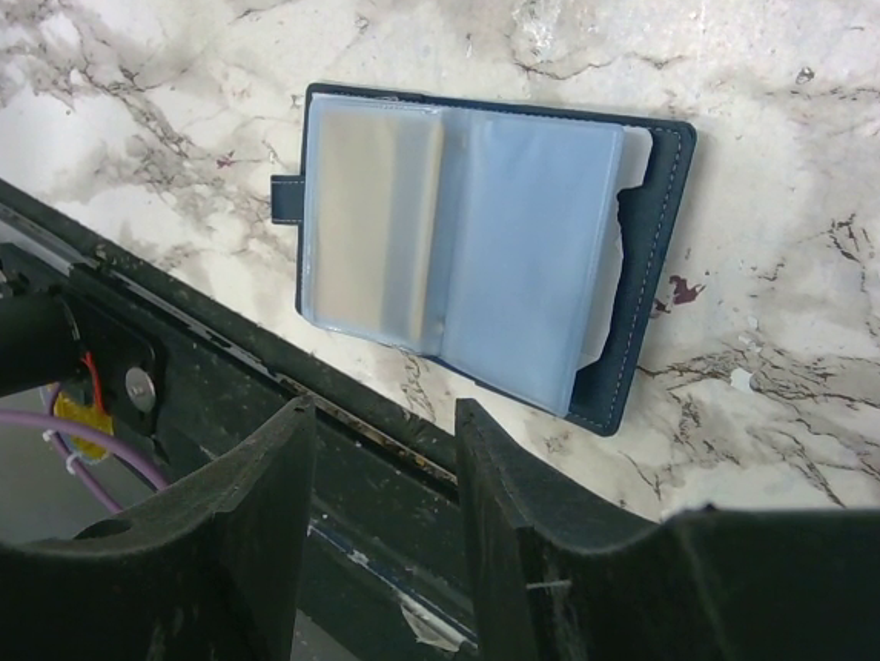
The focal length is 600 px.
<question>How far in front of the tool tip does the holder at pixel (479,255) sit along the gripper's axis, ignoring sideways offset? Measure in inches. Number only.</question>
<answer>3.1</answer>
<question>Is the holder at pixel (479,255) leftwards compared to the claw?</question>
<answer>No.</answer>
